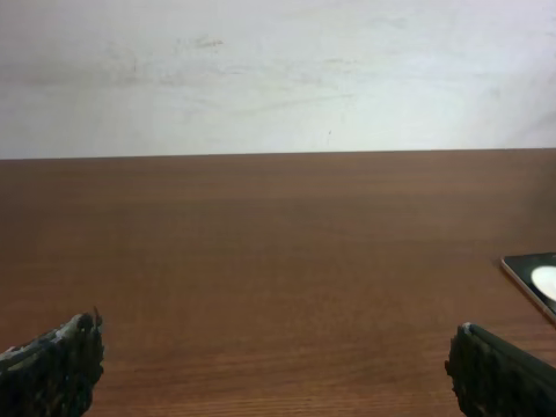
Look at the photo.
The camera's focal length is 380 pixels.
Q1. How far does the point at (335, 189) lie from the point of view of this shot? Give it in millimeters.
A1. 518

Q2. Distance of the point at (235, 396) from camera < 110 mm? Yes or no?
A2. no

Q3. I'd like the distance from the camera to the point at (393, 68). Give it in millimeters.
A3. 567

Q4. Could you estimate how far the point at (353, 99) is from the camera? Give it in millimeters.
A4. 587

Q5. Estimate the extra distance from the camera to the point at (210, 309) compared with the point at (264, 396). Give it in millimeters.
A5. 69

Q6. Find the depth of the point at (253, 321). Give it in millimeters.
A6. 318

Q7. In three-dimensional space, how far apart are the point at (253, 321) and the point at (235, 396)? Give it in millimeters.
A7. 69

